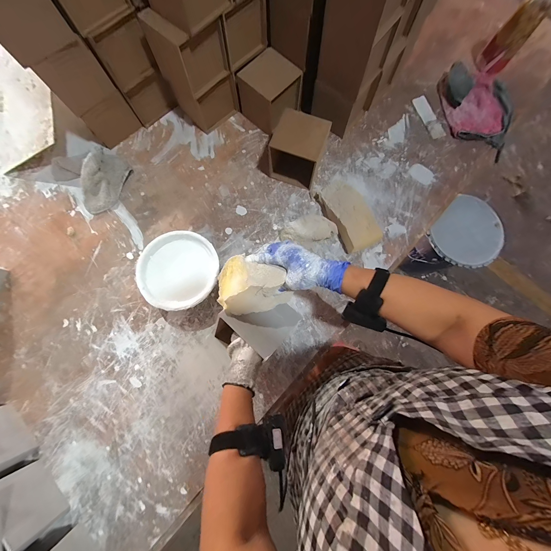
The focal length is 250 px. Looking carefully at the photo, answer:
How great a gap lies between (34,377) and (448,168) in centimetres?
110.6

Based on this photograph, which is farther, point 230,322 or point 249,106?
point 249,106

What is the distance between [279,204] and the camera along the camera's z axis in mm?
625

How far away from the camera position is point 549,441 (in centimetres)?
15.7

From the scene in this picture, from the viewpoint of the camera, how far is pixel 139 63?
0.548 metres

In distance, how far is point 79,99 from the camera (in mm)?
531

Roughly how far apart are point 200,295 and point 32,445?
1.529 ft

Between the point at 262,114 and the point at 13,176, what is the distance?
26.30 inches

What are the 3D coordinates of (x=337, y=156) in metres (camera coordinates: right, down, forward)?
(0.164, -0.314, 0.649)

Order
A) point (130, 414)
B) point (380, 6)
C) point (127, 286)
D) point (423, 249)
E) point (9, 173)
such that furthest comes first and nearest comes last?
point (423, 249) → point (9, 173) → point (127, 286) → point (130, 414) → point (380, 6)

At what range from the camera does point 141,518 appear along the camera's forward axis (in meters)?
0.480

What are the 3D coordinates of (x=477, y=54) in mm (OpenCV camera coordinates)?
(573, -625, 694)

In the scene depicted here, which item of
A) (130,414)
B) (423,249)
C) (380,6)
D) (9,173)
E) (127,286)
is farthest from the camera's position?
(423,249)

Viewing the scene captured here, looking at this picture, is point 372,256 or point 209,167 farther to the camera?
point 209,167

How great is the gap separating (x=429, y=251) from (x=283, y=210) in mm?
722

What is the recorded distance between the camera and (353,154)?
65.5 centimetres

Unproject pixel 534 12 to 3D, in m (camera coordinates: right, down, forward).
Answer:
(0.609, -0.619, 0.577)

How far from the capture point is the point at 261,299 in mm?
422

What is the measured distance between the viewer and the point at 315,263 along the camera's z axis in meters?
0.399

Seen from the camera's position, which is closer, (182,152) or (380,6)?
(380,6)

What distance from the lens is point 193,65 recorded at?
50.8 centimetres

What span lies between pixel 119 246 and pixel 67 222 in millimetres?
150

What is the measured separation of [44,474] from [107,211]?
574mm
